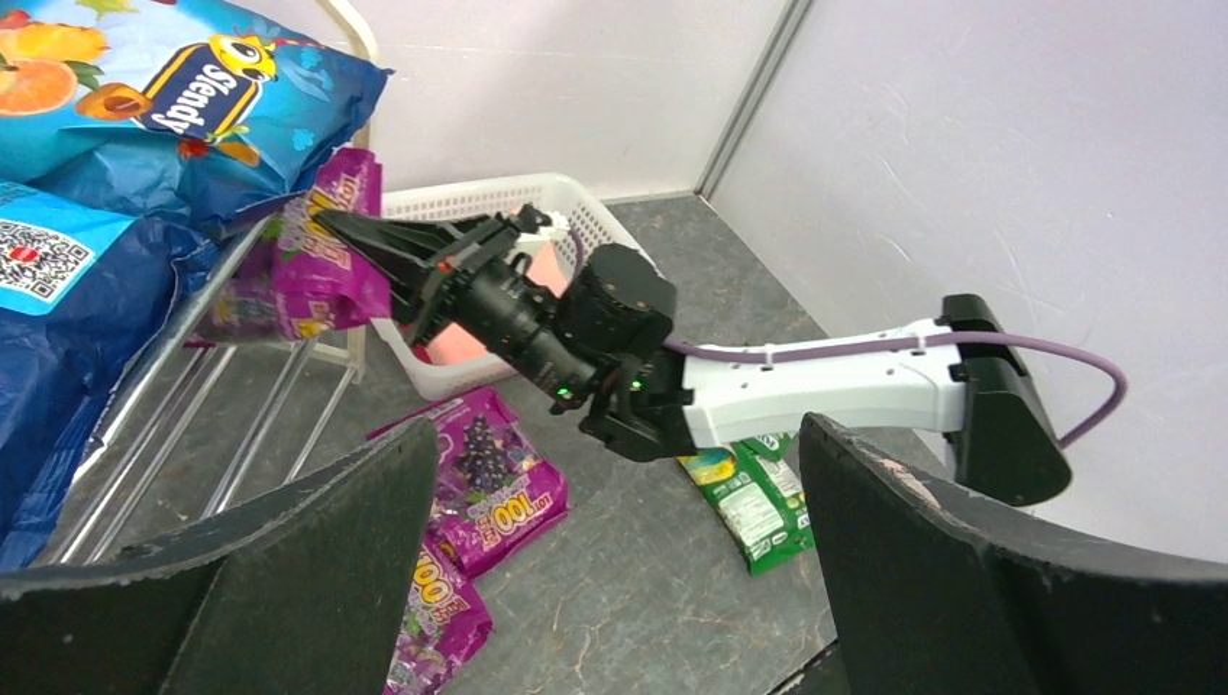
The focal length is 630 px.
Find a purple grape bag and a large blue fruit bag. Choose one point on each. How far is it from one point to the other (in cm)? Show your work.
Purple grape bag: pixel (500, 488), depth ≈ 58.3 cm
Large blue fruit bag: pixel (100, 268), depth ≈ 22.4 cm
Offset in the image plane ≈ 17.6 cm
Depth offset = 58.3 - 22.4 = 35.9 cm
Total distance = sqrt(offset in the image plane^2 + depth offset^2) = sqrt(17.6^2 + 35.9^2) = 40.0 cm
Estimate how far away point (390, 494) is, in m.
0.12
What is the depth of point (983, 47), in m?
0.77
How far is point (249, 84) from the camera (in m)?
0.33
